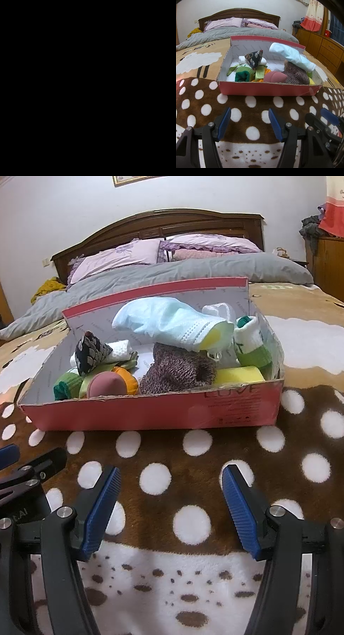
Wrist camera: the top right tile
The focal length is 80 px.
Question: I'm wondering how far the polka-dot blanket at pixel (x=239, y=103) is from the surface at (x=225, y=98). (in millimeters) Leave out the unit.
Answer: 35

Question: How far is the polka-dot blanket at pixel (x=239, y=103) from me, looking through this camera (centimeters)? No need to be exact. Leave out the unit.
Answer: 16

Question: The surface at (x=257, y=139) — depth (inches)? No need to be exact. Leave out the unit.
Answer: 5

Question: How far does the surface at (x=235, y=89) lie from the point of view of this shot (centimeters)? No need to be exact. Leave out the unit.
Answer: 16

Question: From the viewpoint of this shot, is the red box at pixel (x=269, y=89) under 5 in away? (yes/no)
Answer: No.

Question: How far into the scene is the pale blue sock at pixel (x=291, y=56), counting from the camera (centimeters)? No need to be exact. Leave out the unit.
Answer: 17

